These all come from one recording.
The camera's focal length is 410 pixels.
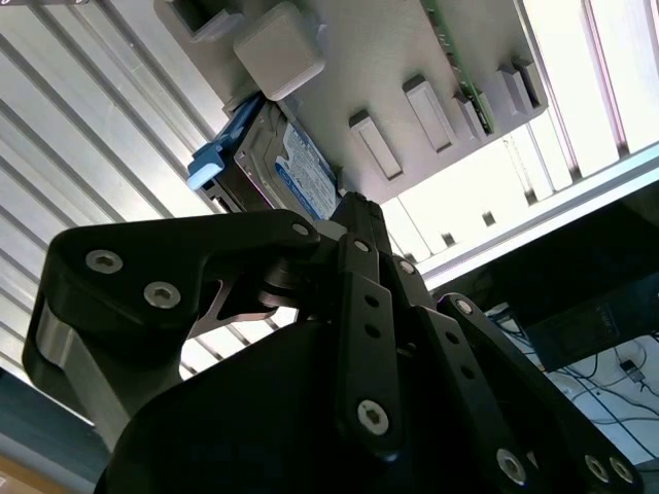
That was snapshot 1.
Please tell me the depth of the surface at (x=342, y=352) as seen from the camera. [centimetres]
roughly 7.4 centimetres
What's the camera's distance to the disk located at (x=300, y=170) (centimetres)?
roughly 24.3 centimetres
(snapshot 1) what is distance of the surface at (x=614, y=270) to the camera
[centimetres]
roughly 103.2 centimetres
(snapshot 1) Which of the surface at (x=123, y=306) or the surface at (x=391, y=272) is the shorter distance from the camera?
the surface at (x=123, y=306)
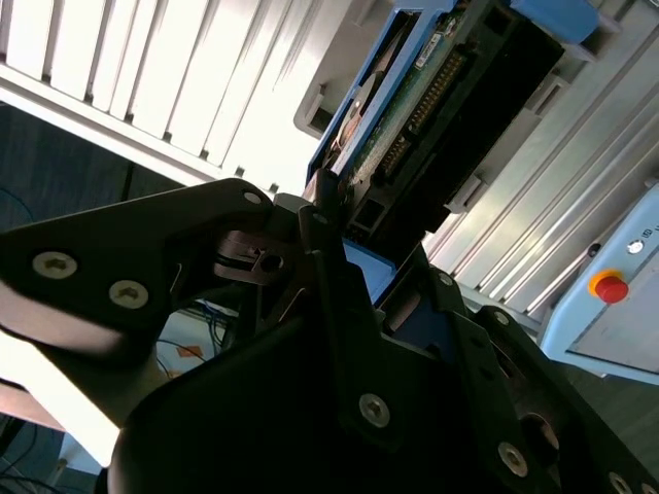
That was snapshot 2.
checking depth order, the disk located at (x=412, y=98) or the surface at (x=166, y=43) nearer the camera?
the disk located at (x=412, y=98)
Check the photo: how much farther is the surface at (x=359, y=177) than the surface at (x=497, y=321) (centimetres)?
roughly 2.6 centimetres
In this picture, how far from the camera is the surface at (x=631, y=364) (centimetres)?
roughly 52.3 centimetres
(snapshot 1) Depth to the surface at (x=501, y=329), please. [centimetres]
roughly 131.3 centimetres
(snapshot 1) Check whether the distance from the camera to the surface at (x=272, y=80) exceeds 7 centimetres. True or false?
true
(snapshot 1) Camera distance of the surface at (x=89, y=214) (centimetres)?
roughly 35.8 centimetres
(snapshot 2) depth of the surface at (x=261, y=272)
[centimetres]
roughly 11.2 centimetres
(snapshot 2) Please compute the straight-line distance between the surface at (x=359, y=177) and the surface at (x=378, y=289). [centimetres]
roughly 4.1 centimetres
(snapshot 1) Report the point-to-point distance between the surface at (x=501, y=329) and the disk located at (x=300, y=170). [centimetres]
roughly 125.8 centimetres
